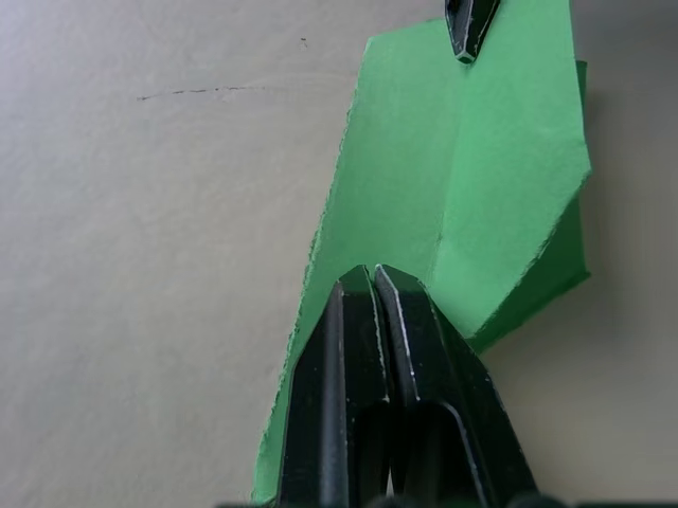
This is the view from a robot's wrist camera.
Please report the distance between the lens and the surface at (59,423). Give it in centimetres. Maybe 9.1 cm.
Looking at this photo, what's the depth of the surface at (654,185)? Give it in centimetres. Around 12.3 cm.
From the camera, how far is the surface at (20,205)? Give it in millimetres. It's about 115 mm away.
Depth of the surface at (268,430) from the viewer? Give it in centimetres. Looks like 9.1 cm.
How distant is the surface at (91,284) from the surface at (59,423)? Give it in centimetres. ~3.3 cm
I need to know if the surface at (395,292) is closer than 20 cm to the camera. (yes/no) yes
